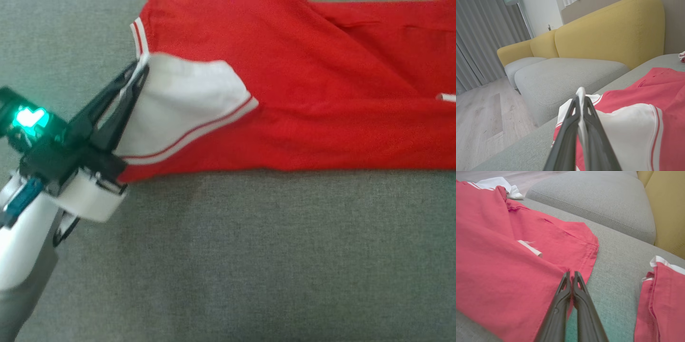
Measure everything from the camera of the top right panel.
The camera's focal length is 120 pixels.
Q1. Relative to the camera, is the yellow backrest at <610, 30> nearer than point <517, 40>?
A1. yes

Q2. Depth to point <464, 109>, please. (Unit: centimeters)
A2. 173.3 cm

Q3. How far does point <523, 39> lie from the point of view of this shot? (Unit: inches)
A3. 128.2 in

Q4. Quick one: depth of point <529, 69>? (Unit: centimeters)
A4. 113.6 cm

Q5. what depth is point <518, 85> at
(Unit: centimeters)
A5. 106.9 cm

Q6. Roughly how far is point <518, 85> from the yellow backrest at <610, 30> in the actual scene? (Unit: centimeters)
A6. 85.2 cm

